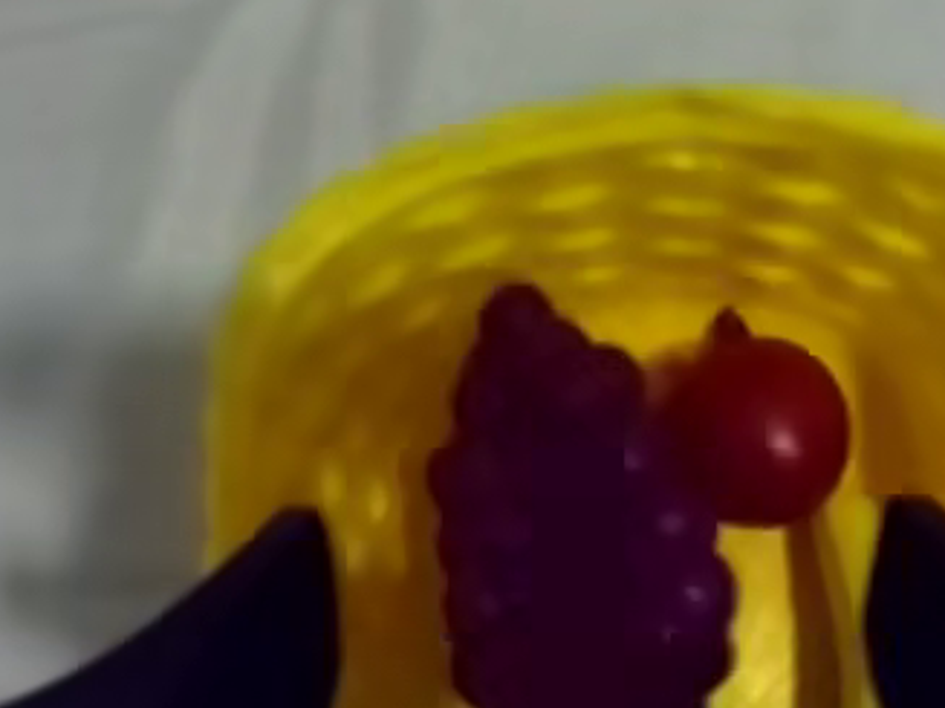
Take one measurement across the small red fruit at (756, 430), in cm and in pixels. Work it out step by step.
Physical size ~ 5.2 cm
Edge pixels: (678, 375), (837, 486)
Size in the image = sqrt((837 - 678)**2 + (486 - 375)**2) = 194 px
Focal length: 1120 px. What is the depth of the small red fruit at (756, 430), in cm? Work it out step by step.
Distance from the camera = focal length * physical size / size in the image = 1120 * 5.2 / 194 = 30.0 cm
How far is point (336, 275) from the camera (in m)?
0.246
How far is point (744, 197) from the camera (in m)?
0.275
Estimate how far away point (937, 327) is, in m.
0.283
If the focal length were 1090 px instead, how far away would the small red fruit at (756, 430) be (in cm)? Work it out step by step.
Distance from the camera = focal length * physical size / size in the image = 1090 * 5.2 / 194 = 29.2 cm
